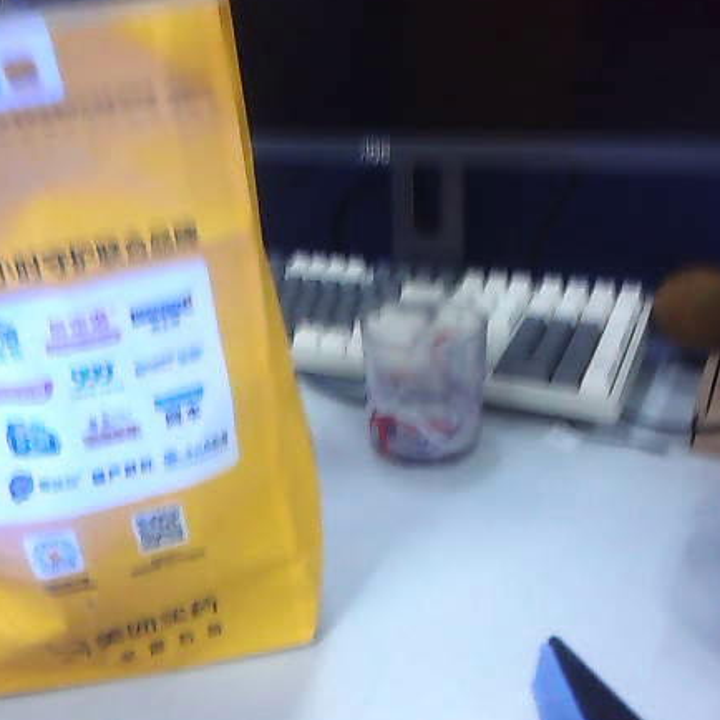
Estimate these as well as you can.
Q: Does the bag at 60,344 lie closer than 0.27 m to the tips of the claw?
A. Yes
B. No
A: A.
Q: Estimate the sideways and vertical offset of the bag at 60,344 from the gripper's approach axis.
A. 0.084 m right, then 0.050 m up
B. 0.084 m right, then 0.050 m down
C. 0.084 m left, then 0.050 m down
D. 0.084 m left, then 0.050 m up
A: C.
